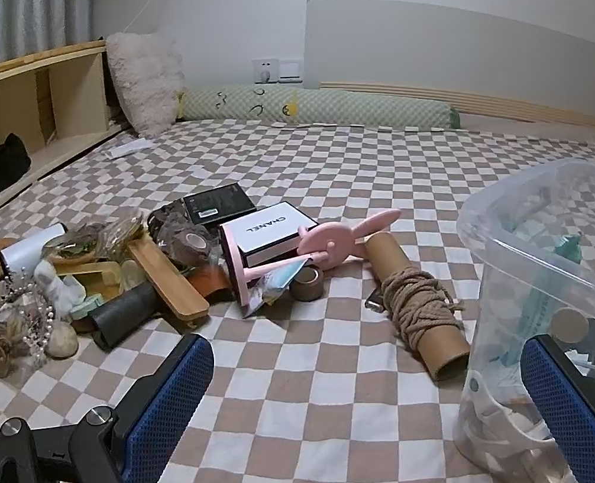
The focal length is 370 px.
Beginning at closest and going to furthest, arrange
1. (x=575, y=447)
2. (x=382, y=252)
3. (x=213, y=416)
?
(x=575, y=447)
(x=213, y=416)
(x=382, y=252)

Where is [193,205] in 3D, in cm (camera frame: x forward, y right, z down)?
(56.4, -16.7, -5.5)

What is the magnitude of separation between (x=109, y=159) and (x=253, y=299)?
68.6 cm

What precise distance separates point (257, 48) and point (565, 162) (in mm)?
1110

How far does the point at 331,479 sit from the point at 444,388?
0.139 m

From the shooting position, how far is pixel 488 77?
3.354 feet

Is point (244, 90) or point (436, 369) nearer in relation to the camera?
point (436, 369)

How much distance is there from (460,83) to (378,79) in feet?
0.919

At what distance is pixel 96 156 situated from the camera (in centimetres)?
86.8

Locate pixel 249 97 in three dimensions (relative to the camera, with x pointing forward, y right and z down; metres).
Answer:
(1.100, -0.166, -0.455)

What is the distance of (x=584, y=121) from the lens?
39.43 inches

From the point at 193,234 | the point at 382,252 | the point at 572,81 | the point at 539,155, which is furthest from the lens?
the point at 572,81

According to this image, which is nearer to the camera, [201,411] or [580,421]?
[580,421]

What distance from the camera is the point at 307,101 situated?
108.1 cm

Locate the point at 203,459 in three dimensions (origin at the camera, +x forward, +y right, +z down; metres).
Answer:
(0.253, -0.084, 0.175)

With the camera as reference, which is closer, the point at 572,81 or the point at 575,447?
the point at 575,447

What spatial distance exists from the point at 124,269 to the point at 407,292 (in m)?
0.356

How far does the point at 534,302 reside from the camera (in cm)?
15.3

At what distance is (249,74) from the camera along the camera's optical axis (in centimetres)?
117.4

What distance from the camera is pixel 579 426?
6.0 centimetres

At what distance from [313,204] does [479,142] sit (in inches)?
23.54

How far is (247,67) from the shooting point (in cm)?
116.0

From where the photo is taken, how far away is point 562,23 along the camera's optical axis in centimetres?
84.3
